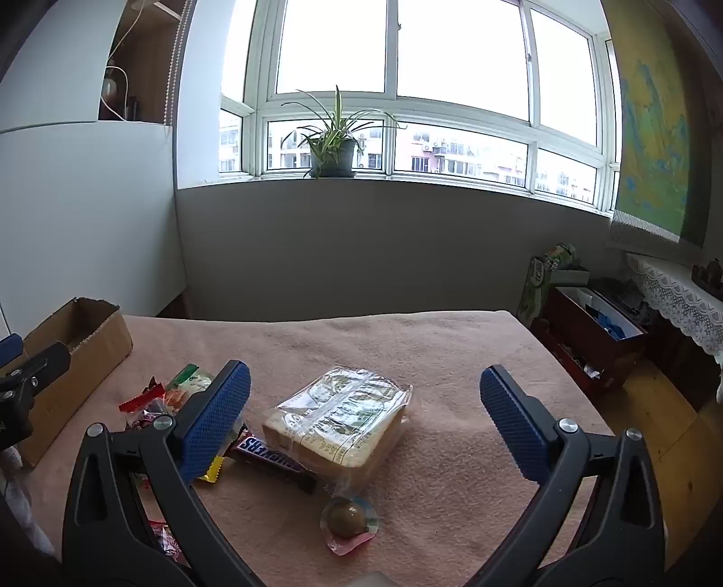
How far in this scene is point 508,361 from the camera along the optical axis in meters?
0.31

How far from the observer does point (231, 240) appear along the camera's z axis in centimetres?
73.0

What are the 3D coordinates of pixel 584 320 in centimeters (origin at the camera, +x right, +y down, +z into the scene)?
(56.1, 9.0, 53.7)

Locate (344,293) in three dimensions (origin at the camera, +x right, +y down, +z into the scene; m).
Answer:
(-0.053, 0.024, 0.804)

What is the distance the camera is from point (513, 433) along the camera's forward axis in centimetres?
7.3

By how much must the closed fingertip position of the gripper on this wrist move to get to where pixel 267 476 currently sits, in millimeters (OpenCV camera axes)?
(-77, 116, 45)

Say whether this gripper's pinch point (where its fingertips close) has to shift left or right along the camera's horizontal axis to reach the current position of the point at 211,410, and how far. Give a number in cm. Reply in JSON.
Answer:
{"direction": "left", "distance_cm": 5.0}

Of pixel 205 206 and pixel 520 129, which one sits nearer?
pixel 205 206

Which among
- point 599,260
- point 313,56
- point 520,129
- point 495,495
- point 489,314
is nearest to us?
point 495,495

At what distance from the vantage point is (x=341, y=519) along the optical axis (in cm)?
13.6

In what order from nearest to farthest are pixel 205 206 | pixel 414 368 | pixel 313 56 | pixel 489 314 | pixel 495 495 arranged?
pixel 495 495 → pixel 414 368 → pixel 489 314 → pixel 205 206 → pixel 313 56

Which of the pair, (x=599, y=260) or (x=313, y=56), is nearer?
(x=599, y=260)

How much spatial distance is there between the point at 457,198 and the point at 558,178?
131.2cm

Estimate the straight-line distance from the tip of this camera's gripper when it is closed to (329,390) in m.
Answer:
0.11

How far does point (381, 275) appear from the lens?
78.6cm

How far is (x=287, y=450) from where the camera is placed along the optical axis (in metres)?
0.16

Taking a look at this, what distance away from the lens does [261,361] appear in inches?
11.87

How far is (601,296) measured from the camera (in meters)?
0.63

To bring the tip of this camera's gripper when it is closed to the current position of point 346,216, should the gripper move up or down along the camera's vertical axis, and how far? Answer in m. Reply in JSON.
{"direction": "up", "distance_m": 0.216}

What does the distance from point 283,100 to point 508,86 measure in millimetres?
1318

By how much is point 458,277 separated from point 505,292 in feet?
0.62

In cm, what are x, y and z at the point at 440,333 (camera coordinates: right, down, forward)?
(10.4, 6.5, 36.2)

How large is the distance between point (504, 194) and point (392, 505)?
31.42 inches

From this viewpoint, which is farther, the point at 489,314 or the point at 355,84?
the point at 355,84

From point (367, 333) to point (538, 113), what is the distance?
1.78 meters

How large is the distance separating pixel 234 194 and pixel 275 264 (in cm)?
23.4

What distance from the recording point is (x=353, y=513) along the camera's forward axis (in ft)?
0.46
